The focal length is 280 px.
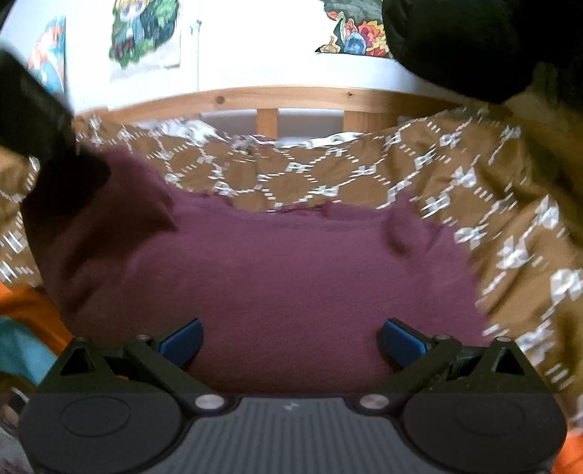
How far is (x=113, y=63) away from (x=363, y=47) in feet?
2.246

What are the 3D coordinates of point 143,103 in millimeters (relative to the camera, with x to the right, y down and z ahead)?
(-370, -341, 579)

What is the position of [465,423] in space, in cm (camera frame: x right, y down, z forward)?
(3.7, 3.9, 4.1)

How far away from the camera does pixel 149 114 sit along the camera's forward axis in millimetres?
586

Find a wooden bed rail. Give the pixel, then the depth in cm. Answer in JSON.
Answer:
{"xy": [290, 98], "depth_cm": 54.4}

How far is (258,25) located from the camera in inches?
20.67

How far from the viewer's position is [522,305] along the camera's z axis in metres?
0.142

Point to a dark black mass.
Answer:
(479,39)

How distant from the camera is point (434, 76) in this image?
12.51 inches

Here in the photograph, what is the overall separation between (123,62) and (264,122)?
1.606ft

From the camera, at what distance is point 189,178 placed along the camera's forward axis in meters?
0.442

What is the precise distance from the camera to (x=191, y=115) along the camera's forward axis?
0.582 m

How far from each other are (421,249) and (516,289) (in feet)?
0.283

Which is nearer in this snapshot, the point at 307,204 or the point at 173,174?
the point at 307,204

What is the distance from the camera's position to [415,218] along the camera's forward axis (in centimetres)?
25.5

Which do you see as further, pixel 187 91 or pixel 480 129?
pixel 187 91

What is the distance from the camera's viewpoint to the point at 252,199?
0.368 meters

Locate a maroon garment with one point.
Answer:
(275, 270)

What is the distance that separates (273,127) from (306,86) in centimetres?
11.5

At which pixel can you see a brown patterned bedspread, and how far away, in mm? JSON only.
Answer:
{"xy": [365, 168], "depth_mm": 392}

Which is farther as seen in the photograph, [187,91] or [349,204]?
[187,91]
